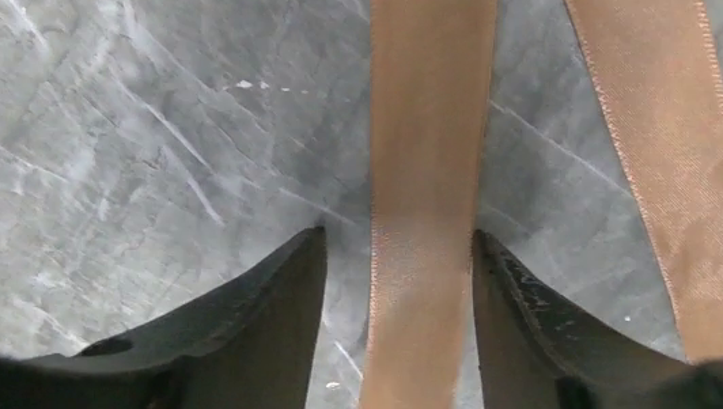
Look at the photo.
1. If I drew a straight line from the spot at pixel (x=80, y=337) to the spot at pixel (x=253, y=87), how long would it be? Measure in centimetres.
10.0 cm
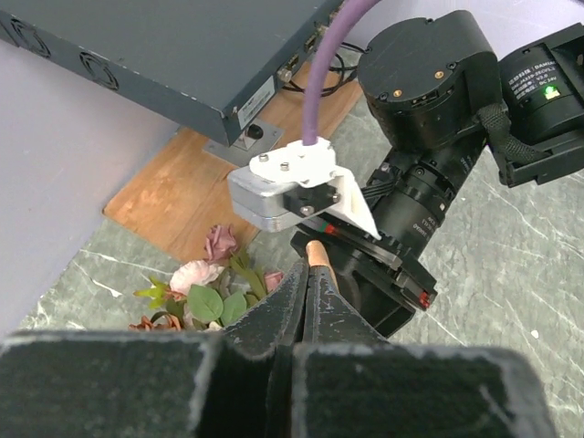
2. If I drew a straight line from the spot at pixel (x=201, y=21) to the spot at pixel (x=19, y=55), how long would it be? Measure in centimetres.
22.9 cm
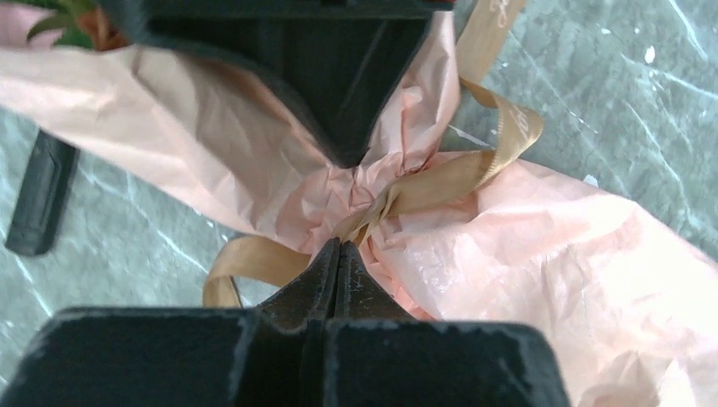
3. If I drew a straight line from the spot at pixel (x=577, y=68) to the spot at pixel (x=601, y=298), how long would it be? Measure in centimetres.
12.5 cm
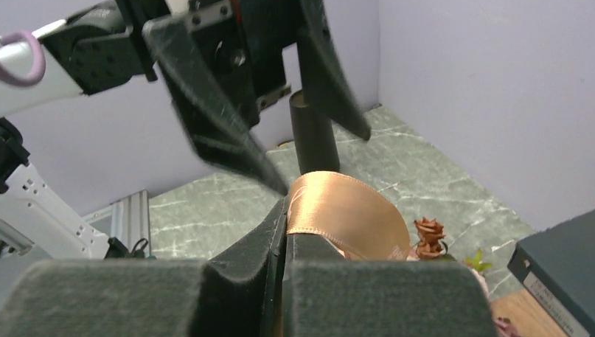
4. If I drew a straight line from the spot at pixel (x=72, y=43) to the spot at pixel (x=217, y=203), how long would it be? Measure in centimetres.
54.9 cm
